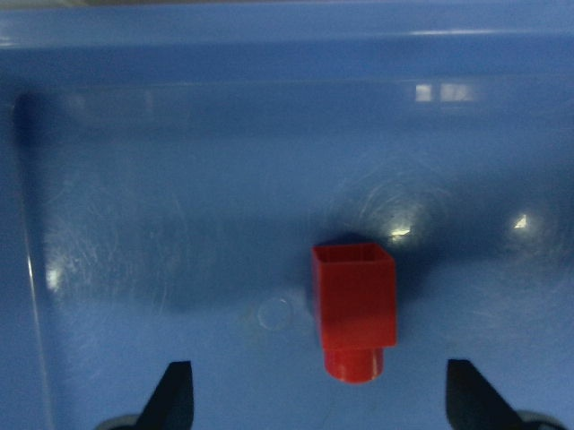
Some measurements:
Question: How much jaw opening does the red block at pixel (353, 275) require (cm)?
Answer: 3.3 cm

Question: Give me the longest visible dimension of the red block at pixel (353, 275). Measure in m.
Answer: 0.060 m

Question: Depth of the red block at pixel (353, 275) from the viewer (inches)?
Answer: 6.7 in

